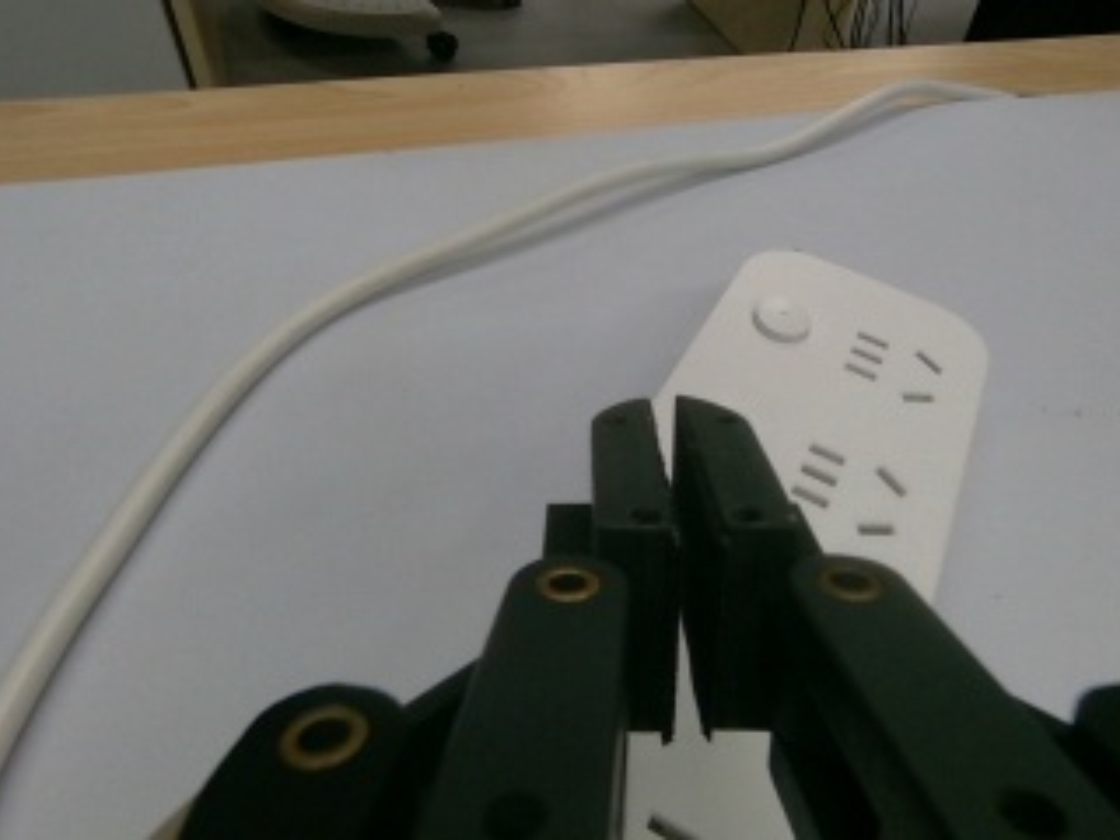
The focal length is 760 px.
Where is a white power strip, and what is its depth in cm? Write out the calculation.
Location: (834, 358)
Opposite edges: (695, 341), (961, 465)
Size in pixels = √((961 − 695)² + (465 − 341)²) = 293 px
Physical size ≈ 6.5 cm
Distance = focal length × physical size ÷ size in pixels = 760 × 6.5 ÷ 293 = 16.9 cm
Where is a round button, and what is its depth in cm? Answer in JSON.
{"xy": [782, 320], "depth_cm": 18.8}
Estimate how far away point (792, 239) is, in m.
0.267
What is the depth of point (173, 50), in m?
1.124
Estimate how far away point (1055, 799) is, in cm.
4.7
